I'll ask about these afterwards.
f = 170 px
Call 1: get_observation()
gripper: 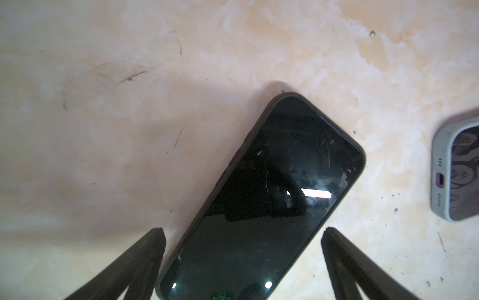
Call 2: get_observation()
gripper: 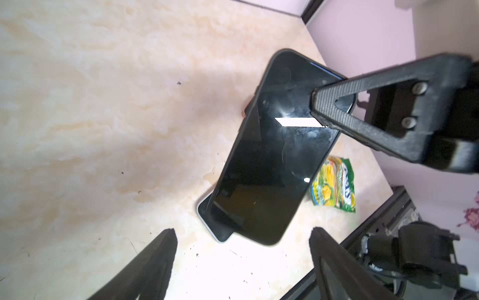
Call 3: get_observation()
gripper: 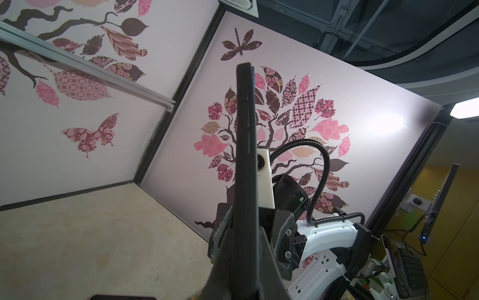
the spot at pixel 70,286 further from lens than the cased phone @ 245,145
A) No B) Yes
B
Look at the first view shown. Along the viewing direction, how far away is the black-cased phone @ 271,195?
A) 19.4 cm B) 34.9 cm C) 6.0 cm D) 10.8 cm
D
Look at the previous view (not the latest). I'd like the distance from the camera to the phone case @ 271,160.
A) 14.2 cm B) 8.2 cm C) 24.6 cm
A
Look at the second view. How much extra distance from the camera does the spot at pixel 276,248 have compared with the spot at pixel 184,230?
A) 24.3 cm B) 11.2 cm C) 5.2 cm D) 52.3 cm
C
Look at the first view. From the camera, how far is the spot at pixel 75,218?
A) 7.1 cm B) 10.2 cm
B
